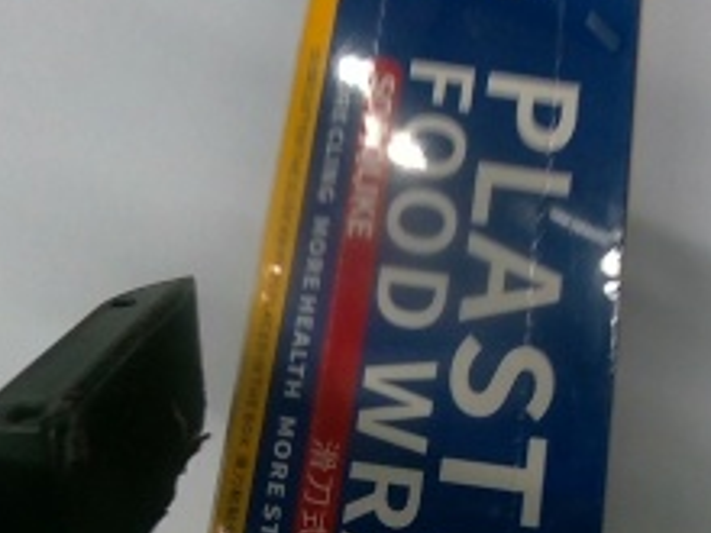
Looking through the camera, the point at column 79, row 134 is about 0.169 m away.
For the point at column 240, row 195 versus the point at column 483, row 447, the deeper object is the point at column 240, row 195.
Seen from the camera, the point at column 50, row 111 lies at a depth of 0.171 m.
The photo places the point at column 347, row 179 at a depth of 0.103 m.
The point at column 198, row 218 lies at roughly 0.161 m from the camera.
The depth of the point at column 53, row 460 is 0.065 m.
